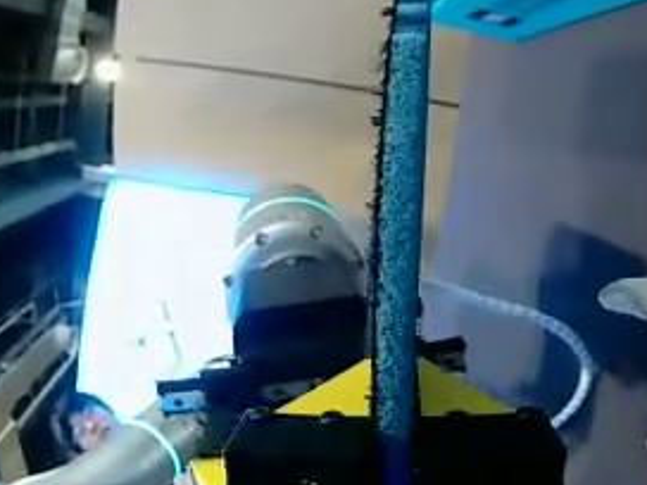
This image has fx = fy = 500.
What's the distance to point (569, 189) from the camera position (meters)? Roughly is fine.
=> ~0.45m.
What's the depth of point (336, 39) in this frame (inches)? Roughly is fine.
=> ~69in.
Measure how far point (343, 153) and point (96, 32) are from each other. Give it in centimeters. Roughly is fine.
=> ~556cm.
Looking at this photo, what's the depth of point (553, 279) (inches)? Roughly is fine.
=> ~19in.
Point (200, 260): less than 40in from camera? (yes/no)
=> No.
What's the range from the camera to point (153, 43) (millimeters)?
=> ~1767mm.
